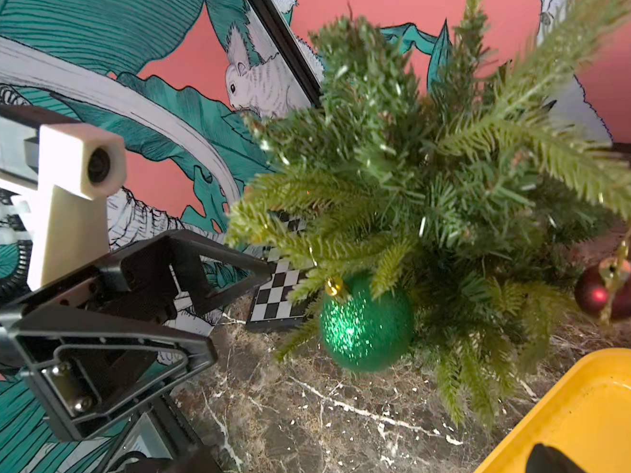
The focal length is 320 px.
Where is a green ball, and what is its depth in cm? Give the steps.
Position in the image: (366, 327)
Opposite edges: (328, 352), (407, 295)
Apparent size = √((407 − 328)² + (352 − 295)²) = 97 px
Physical size ≈ 5.3 cm
Distance = focal length × physical size / apparent size = 320 × 5.3 / 97 = 17.5 cm
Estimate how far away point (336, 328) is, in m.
0.176
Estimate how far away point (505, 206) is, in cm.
15.7
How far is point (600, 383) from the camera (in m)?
0.362
